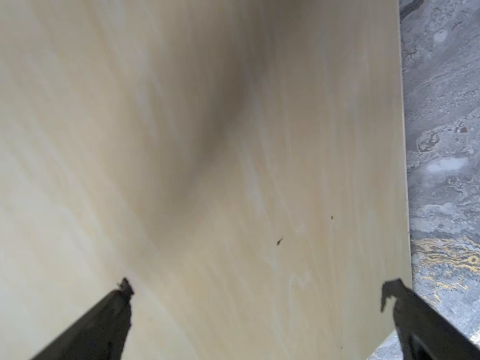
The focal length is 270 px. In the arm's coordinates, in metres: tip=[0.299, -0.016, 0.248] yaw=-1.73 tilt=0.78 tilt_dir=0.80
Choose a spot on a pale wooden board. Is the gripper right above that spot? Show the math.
Pale wooden board: at (145, 84)
Going straight down, the gripper lands at: (410, 196)
Offset right in the image ≈ -0.050 m
Offset up in the image ≈ 0.075 m
Image right, in the arm's axes = (cos(yaw), sin(yaw)) = (cos(-1.73), sin(-1.73)) = (-0.159, -0.987)
Image up, in the arm's axes = (-sin(yaw), cos(yaw)) = (0.987, -0.159)
Move = offset right · image right + offset up · image up = -0.050 · (-0.159, -0.987) + 0.075 · (0.987, -0.159) = (0.082, 0.037) m
Goal = tip + move = (0.299, -0.016) + (0.082, 0.037) = (0.381, 0.021) m
Length of the move = √(0.082² + 0.037²) = 0.090 m
Lined up (within 0.02 m)? 0.090 ≥ 0.02, so no
